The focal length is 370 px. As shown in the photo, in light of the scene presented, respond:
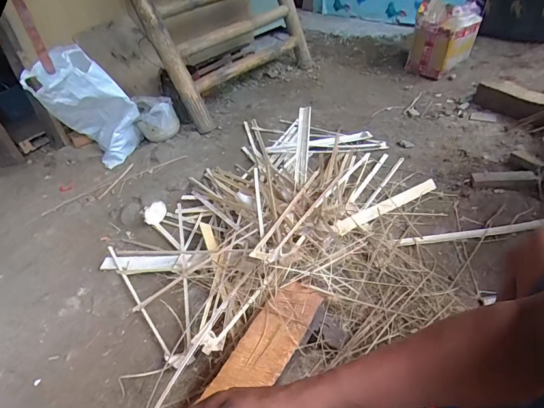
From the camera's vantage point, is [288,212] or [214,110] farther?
[214,110]

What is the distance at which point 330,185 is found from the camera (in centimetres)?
110.8

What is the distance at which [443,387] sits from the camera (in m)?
0.353

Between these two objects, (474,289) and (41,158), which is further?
(41,158)

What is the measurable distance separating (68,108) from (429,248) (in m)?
1.327

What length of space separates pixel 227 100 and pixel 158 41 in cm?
51.1

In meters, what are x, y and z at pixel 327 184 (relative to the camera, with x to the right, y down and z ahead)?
(0.169, -0.058, 1.120)

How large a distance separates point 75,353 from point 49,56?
109.8 cm

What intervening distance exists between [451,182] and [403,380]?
3.851ft

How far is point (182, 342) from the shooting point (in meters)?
0.860

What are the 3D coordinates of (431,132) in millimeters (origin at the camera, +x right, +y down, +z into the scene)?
(732, -331, 1697)

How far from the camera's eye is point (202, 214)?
3.975 ft

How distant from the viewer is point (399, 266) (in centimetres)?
99.6

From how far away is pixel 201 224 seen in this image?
3.710ft

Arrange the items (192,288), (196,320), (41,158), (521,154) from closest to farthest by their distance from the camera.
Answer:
(196,320) → (192,288) → (521,154) → (41,158)

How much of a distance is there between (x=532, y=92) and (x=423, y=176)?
137.5cm

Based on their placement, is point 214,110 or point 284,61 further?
point 284,61

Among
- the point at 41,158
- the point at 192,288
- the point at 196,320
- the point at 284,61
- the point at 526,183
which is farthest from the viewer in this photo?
the point at 284,61

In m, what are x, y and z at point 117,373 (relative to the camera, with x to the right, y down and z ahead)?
(-0.349, 0.383, 0.833)

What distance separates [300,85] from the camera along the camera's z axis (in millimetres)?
1930

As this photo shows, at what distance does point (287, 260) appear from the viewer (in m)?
0.860

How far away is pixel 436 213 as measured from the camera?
120.6cm

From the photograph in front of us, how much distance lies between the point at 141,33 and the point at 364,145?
1066mm
